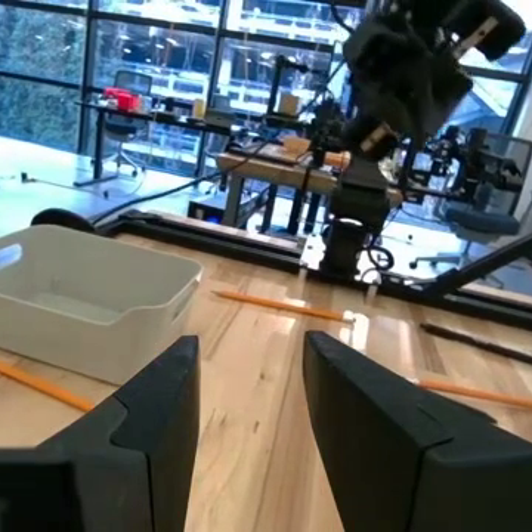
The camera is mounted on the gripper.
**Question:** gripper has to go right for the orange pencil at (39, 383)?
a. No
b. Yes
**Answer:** a

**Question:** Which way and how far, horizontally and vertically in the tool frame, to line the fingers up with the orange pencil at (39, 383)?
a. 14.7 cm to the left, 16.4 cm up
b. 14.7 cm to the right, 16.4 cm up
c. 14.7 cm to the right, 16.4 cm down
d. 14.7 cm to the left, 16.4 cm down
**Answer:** d

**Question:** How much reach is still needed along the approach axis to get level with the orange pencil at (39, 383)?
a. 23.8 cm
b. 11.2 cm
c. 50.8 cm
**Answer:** a

